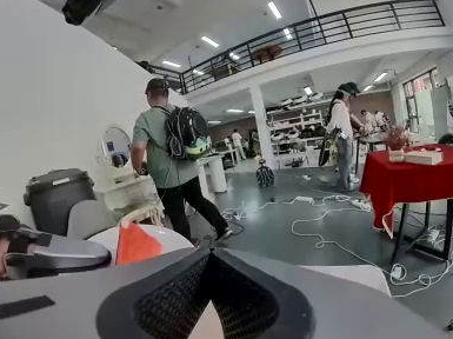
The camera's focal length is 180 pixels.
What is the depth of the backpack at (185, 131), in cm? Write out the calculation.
Physical span ≈ 42.4 cm
Endpoints: (181, 108), (190, 159)
Apparent span = √((190 - 181)² + (159 - 108)²) = 52 px
Depth = focal length · physical span / apparent span = 180 · 42.4 / 52 = 146.8 cm
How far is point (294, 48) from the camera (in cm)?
398.0
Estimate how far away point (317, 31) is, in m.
3.447
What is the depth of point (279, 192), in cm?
287.2
